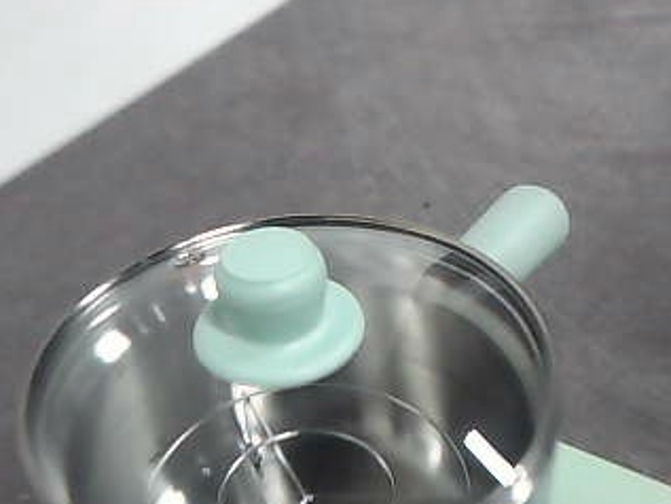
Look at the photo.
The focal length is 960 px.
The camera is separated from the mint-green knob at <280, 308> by 0.254 metres.
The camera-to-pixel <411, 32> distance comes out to 0.814 metres.
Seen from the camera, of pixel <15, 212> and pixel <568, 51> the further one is pixel <568, 51>.
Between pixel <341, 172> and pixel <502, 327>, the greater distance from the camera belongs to pixel <341, 172>.
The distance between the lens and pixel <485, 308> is 0.316 metres.
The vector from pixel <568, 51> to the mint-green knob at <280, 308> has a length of 0.566 metres.
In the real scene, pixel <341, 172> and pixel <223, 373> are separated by 0.395 metres, point to point.
